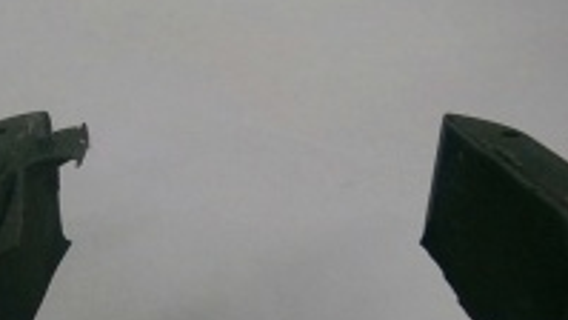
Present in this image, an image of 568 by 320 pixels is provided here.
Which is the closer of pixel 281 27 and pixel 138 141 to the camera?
pixel 138 141

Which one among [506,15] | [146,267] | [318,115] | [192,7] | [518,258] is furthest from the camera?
[506,15]

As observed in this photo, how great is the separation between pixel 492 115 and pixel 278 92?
7.4cm

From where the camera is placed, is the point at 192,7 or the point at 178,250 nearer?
the point at 178,250

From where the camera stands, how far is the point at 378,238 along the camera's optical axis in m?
0.171

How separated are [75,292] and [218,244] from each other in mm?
38

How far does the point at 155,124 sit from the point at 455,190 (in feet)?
0.330

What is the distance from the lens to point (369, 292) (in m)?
0.159

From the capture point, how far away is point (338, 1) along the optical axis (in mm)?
247

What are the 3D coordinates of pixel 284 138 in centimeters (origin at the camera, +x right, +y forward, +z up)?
(-0.1, 18.9, 0.6)

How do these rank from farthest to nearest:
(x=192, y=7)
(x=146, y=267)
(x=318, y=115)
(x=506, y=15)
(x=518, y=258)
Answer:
(x=506, y=15) > (x=192, y=7) > (x=318, y=115) > (x=146, y=267) > (x=518, y=258)

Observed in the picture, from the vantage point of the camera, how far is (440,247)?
110 mm

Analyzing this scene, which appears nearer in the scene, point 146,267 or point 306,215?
point 146,267

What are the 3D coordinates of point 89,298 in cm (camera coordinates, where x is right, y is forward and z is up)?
(-4.5, 13.8, -3.2)

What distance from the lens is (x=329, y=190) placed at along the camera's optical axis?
0.587 feet

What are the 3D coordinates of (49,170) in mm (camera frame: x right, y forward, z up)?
(-39, 101, -2)

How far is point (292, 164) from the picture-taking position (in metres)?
0.182

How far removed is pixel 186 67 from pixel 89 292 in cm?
8.8

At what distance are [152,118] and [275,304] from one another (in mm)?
68

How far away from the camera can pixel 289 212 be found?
0.170 meters

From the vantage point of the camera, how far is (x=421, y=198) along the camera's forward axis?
18.5 centimetres

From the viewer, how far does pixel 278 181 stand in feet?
0.579
